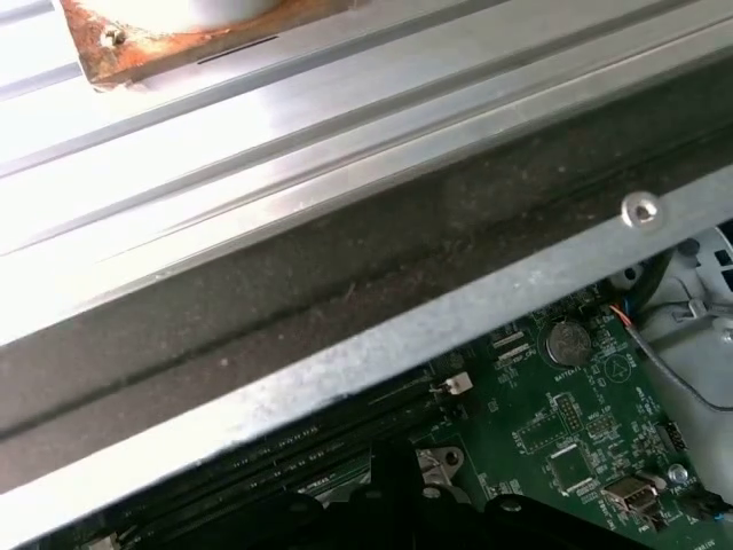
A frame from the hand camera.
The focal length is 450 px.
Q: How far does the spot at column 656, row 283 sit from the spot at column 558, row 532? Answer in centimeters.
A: 17.6
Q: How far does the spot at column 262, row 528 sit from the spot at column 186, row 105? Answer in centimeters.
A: 20.8
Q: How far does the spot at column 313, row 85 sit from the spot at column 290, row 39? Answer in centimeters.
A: 2.9
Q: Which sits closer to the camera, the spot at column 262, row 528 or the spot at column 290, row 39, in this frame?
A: spot at column 262, row 528
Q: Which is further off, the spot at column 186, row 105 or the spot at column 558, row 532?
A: spot at column 186, row 105
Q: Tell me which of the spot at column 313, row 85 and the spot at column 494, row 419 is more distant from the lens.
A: spot at column 313, row 85
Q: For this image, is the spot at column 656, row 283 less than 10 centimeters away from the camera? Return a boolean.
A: False
